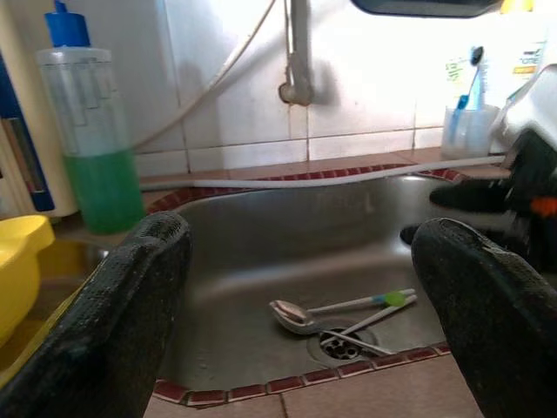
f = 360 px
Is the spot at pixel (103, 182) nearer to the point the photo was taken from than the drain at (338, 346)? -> yep
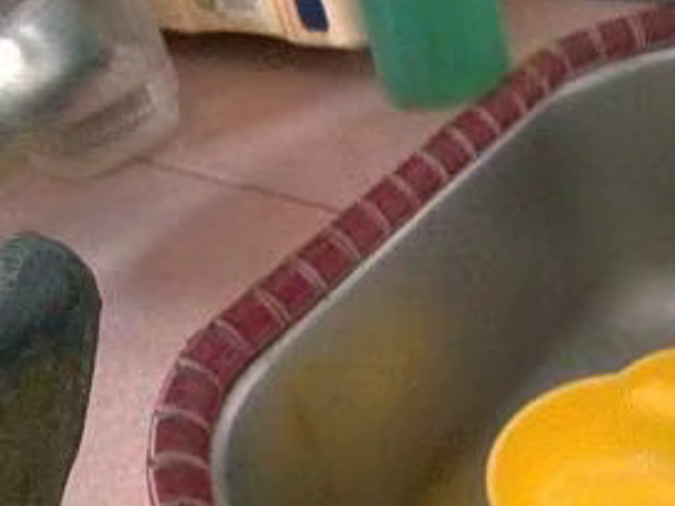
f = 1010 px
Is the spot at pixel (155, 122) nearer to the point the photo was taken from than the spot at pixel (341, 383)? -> nope
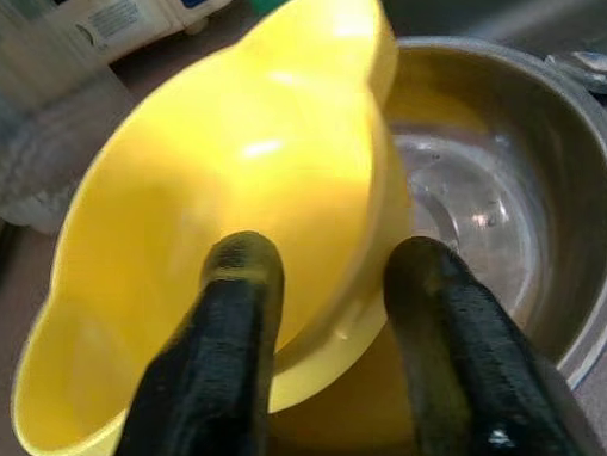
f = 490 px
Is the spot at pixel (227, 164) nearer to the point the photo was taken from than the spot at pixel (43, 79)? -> yep
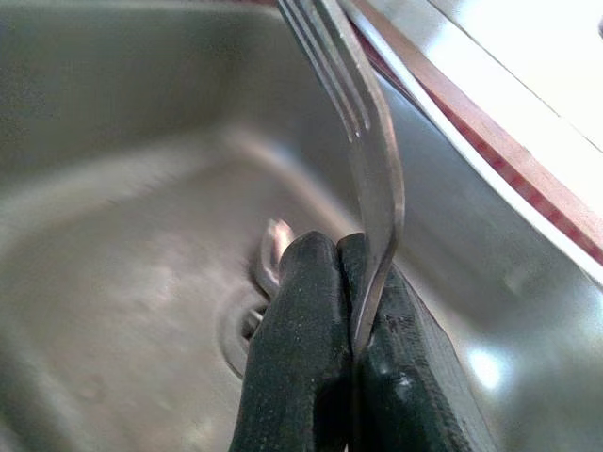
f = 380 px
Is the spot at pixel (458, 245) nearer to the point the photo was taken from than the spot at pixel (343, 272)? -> nope
